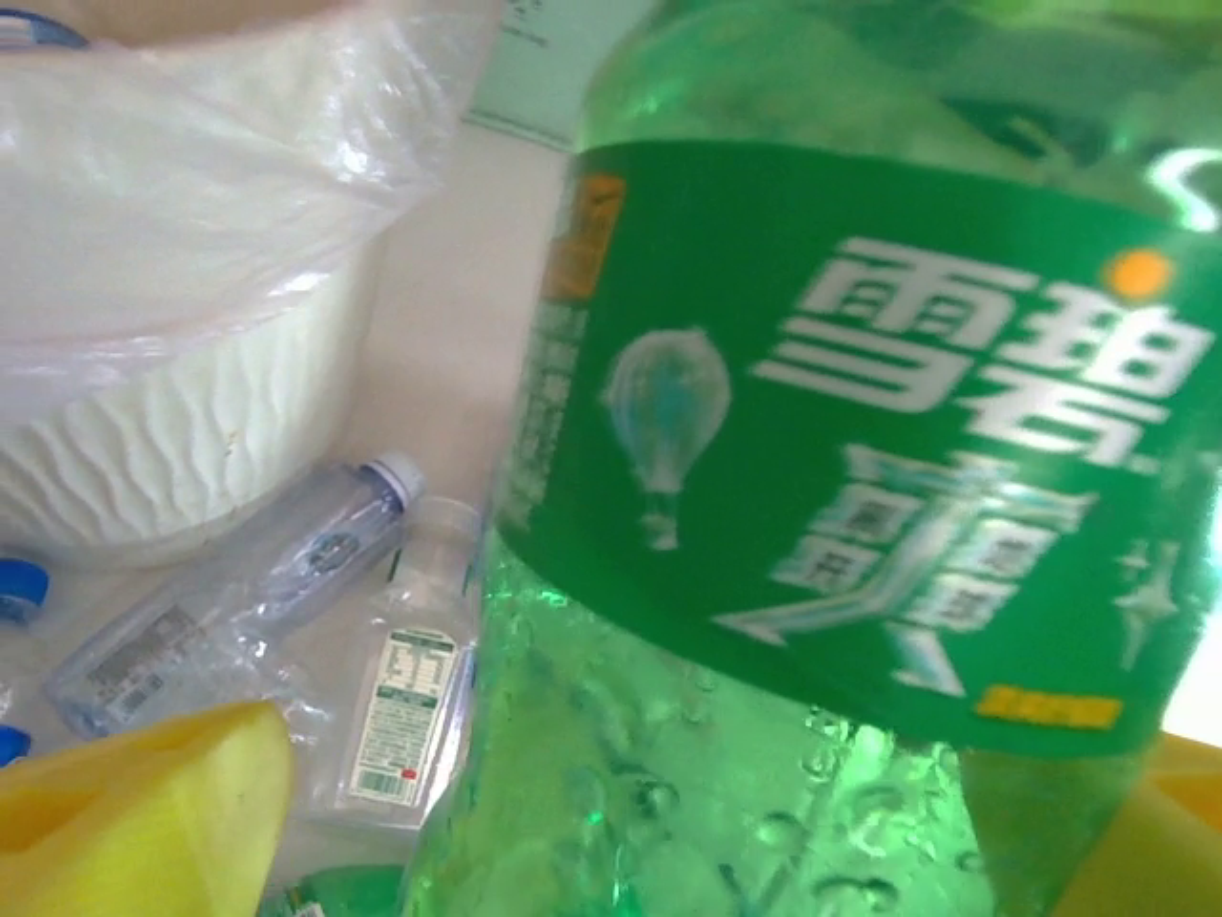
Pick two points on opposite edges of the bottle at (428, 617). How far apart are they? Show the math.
True size ≈ 15.5 cm
Endpoints: (374, 826), (459, 503)
Apparent size = √((459 - 374)² + (826 - 503)²) = 334 px
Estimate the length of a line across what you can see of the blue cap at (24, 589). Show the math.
True size ≈ 2.6 cm
Endpoints: (24, 562), (24, 621)
Apparent size = 621 - 562 = 59 px
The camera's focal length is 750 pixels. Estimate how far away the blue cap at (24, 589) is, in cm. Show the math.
Depth = focal length × true size / apparent size = 750 × 2.6 / 59 = 33.1 cm
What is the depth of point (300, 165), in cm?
16.3
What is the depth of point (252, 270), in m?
0.188
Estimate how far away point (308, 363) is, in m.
0.283
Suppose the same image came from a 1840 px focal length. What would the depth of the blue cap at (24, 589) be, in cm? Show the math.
Depth = focal length × true size / apparent size = 1840 × 2.6 / 59 = 81.1 cm
